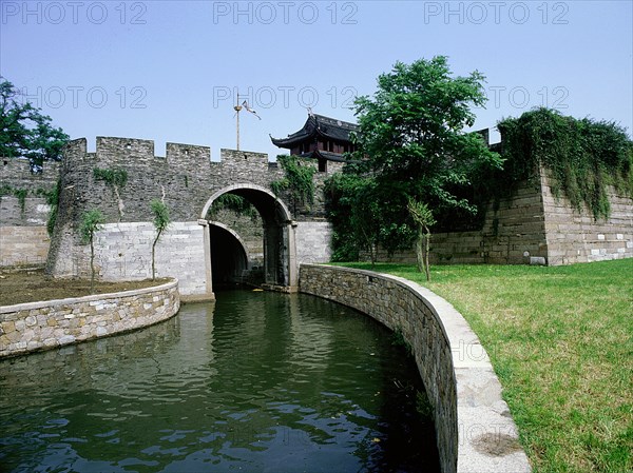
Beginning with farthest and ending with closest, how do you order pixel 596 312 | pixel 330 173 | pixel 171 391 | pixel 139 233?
pixel 330 173 → pixel 139 233 → pixel 171 391 → pixel 596 312

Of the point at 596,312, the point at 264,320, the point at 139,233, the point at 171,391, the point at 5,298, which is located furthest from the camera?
the point at 139,233

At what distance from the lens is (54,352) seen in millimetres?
7715

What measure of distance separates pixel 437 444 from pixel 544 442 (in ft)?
6.79

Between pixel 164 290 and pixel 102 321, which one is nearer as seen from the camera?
pixel 102 321

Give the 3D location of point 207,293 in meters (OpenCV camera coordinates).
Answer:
(-3.82, 1.99, 14.84)

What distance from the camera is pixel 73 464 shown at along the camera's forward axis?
12.7 ft

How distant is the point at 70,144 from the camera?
14.0 meters

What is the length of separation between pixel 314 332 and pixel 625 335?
20.2 ft

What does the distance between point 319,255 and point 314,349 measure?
10.2 m

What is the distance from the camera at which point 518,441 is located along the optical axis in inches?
83.2

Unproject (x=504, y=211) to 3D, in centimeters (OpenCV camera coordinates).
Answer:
(525, -71, 1183)

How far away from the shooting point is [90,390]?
578 centimetres

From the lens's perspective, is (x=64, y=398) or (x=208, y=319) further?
(x=208, y=319)

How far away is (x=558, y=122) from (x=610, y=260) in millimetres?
4300

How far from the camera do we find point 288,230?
17156mm

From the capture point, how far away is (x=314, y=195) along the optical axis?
17922 mm

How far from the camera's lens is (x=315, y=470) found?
12.2ft

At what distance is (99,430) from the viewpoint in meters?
4.54

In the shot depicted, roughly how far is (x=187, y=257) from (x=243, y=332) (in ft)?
20.3

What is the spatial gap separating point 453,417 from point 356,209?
13.0 m

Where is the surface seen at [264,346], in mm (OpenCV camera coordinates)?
(-988, 2075, 8023)

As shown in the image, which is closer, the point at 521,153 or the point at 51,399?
the point at 51,399
